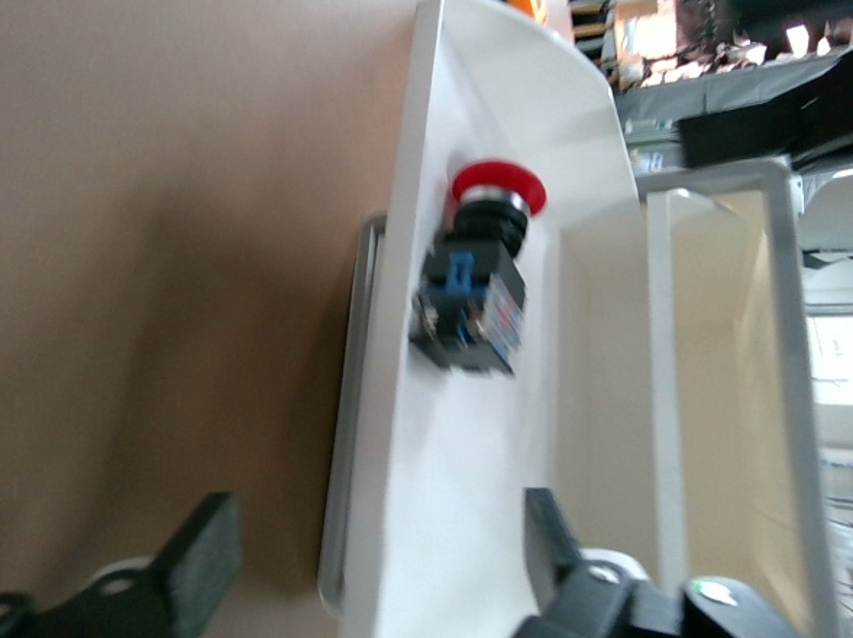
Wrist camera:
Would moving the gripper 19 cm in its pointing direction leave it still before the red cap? no
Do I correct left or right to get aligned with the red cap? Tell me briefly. Right, as far as I can tell.
